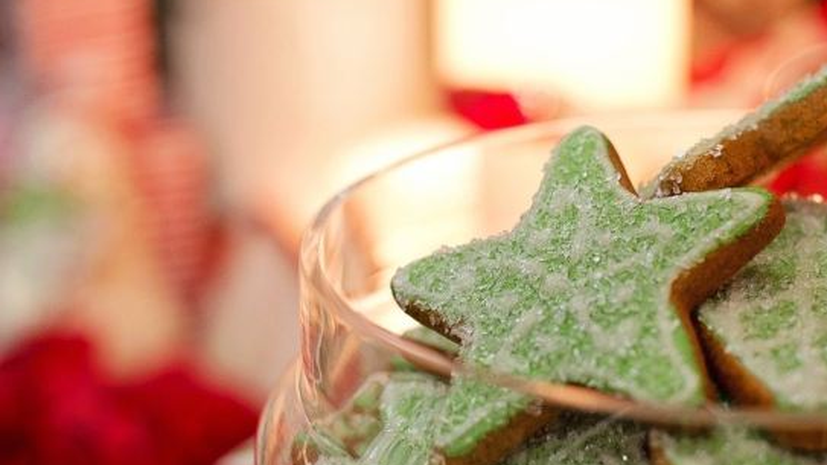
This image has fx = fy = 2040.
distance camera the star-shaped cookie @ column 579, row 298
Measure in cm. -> 32.6 cm
